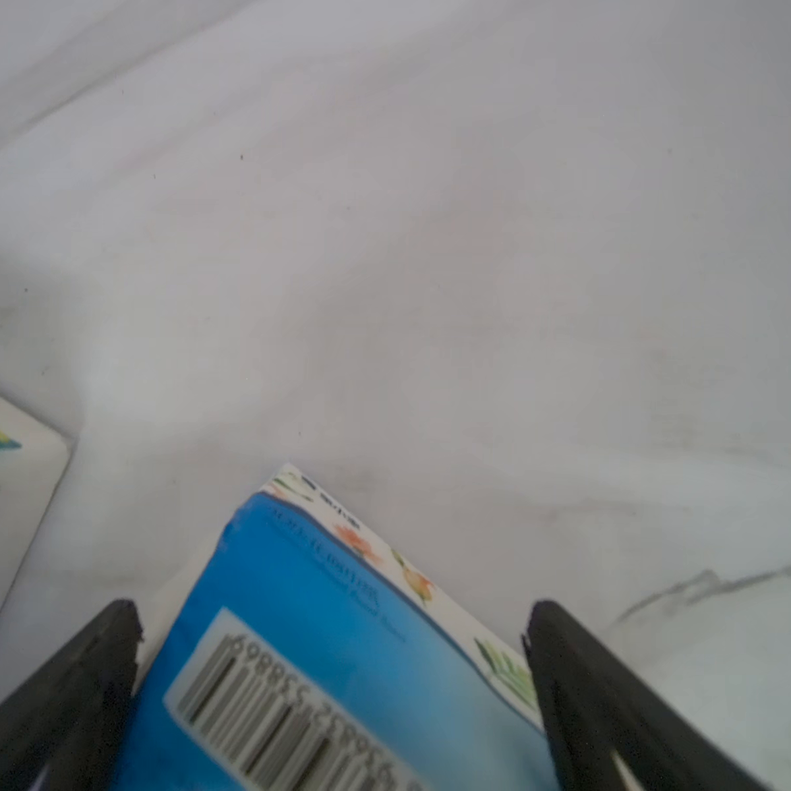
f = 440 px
How far must the fingertips go to be at the blue tissue pack at (x=330, y=683)?
Answer: 1.6cm
